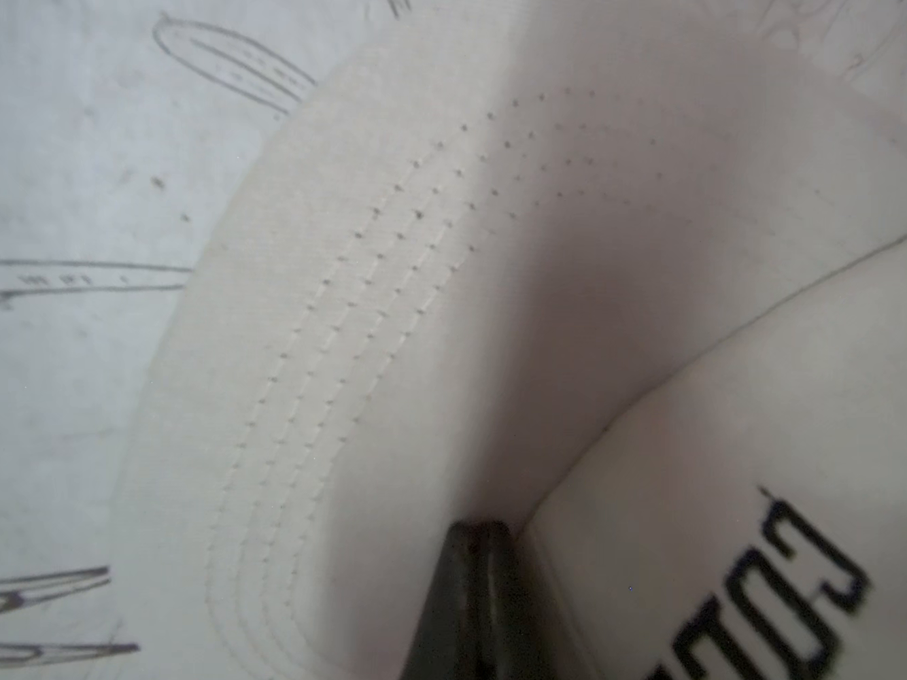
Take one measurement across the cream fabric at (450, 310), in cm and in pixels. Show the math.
Physical span: about 16.9 cm
Opposite edges: (118, 586), (768, 47)
Span in the image = sqrt((768 - 118)^2 + (586 - 47)^2) = 844 px
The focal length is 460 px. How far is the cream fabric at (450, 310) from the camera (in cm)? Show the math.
Depth = focal length * physical span / span in the image = 460 * 16.9 / 844 = 9.2 cm
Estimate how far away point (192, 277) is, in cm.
8.0
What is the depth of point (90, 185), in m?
0.073
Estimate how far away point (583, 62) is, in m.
0.083
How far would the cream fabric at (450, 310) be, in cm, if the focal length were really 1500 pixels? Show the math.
Depth = focal length * physical span / span in the image = 1500 * 16.9 / 844 = 30.0 cm
